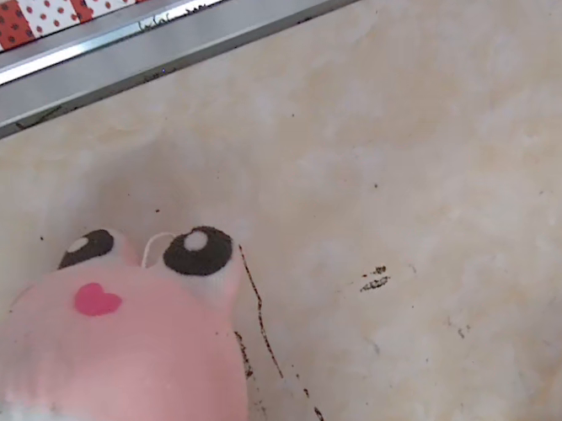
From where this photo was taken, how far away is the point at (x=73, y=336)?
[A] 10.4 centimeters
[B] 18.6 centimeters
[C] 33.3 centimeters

[B] 18.6 centimeters

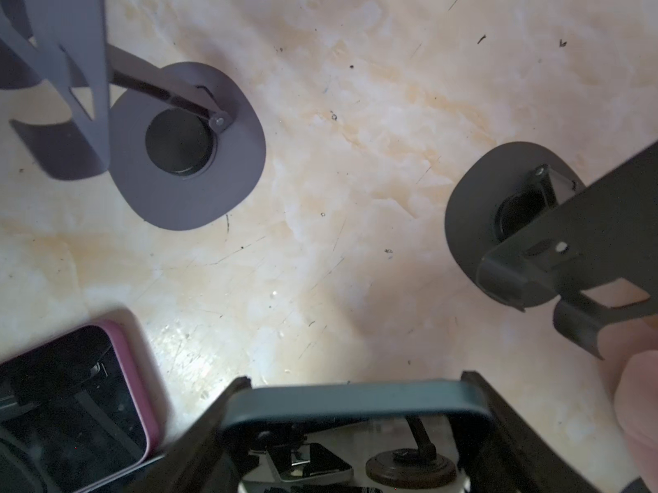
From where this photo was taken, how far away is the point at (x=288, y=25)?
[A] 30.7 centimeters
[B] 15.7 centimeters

[B] 15.7 centimeters

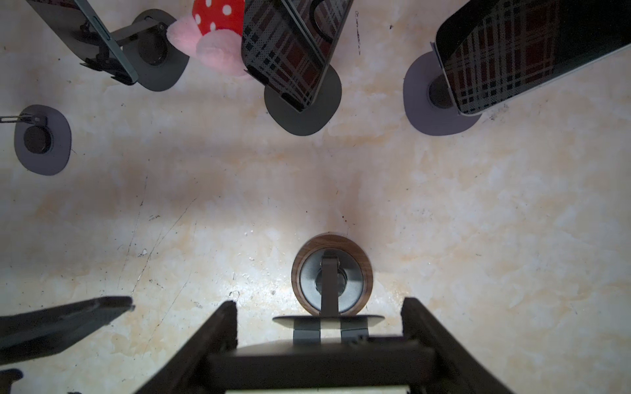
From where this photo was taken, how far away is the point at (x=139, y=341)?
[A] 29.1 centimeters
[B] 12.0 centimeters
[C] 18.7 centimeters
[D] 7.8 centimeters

[A] 29.1 centimeters

